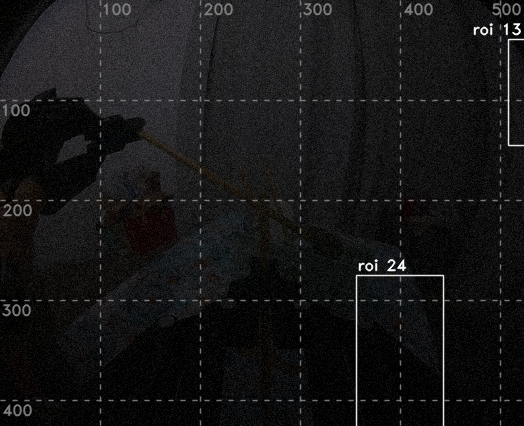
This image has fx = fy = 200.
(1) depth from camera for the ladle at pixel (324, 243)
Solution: 22.4 centimeters
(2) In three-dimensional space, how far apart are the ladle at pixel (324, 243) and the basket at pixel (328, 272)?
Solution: 3.5 centimeters
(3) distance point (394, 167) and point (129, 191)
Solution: 178.3 centimeters
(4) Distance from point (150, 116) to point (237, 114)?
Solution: 66.8 centimeters
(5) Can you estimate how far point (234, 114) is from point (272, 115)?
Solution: 28.9 centimeters
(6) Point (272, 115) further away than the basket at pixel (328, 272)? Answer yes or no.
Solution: yes
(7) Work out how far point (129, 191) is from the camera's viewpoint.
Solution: 115.9 centimeters
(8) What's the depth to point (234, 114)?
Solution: 130.3 centimeters
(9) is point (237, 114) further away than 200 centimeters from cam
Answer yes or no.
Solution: no
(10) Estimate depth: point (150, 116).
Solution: 117.5 centimeters
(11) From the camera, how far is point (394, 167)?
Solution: 108.8 centimeters
